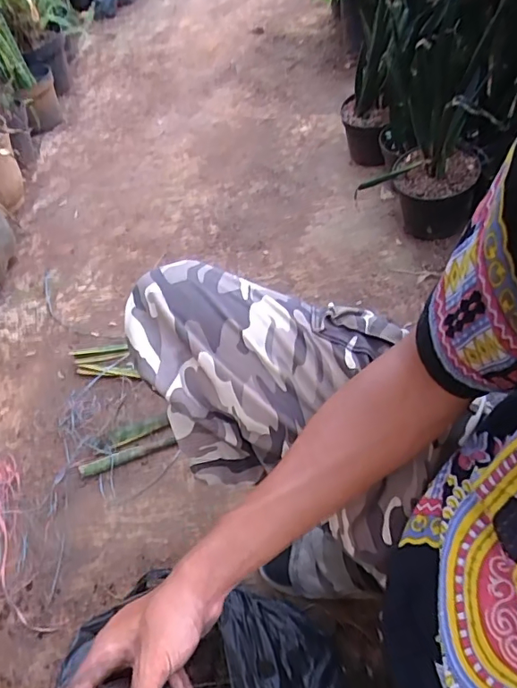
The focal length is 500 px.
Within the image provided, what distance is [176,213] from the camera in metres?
1.07

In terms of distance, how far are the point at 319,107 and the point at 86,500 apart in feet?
3.37

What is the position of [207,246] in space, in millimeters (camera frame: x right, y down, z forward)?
(-102, -198, 1018)

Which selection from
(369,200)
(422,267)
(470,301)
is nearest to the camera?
(470,301)

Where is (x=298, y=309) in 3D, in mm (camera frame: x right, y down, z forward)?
(38, -33, 481)

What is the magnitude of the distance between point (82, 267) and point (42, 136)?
1.675 feet

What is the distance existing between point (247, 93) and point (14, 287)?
77.5 centimetres

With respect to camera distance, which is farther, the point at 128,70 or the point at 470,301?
the point at 128,70

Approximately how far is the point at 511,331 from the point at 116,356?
67.9 centimetres

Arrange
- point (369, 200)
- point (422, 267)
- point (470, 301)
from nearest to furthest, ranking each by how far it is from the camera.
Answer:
point (470, 301)
point (422, 267)
point (369, 200)

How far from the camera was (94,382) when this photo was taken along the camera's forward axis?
0.81 meters

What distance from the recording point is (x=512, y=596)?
1.170 ft

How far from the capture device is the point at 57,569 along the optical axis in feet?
2.19

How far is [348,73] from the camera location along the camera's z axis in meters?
1.30

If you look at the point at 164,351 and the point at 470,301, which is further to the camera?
the point at 164,351

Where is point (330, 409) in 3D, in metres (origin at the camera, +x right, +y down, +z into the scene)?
(0.058, 0.053, 0.410)

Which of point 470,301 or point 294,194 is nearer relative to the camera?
point 470,301

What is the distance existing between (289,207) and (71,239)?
474 mm

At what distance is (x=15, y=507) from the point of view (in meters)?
0.71

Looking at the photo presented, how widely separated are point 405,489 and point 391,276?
0.52 metres

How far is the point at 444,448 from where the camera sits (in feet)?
1.43

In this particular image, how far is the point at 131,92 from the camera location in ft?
4.71

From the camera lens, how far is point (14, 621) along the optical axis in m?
0.63
